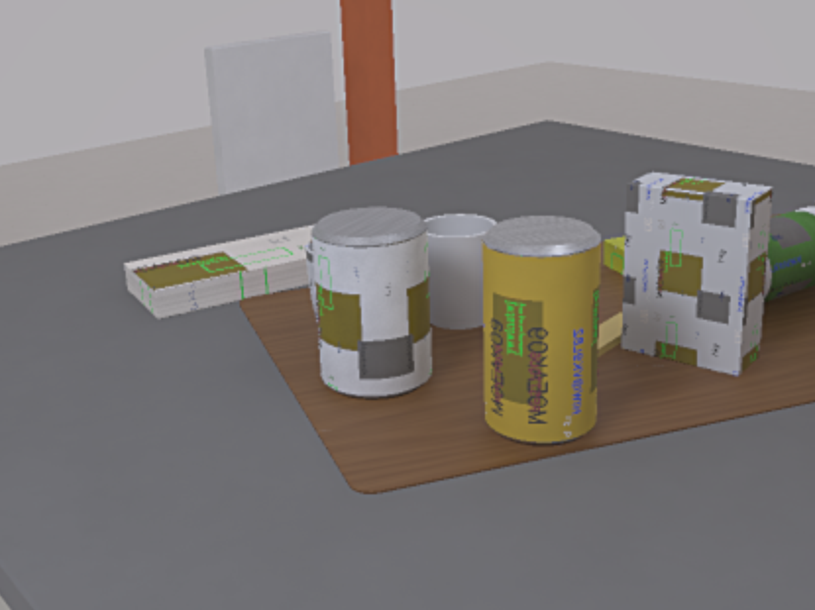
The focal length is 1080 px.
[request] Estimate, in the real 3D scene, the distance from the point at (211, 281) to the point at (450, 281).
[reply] ~203 millimetres.
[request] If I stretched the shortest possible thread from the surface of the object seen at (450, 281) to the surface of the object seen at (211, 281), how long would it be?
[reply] ~110 millimetres.
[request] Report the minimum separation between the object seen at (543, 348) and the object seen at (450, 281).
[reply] ~118 millimetres.
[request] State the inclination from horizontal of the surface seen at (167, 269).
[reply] ~0 deg.
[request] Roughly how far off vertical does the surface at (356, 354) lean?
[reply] ~0 deg.
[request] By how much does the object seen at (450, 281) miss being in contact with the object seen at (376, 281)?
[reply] ~55 millimetres.
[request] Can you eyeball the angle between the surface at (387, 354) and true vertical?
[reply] ~0 deg.
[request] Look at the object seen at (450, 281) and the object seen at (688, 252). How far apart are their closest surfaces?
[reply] ~99 millimetres.
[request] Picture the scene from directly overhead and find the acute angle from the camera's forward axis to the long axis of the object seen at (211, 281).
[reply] ~60 deg.
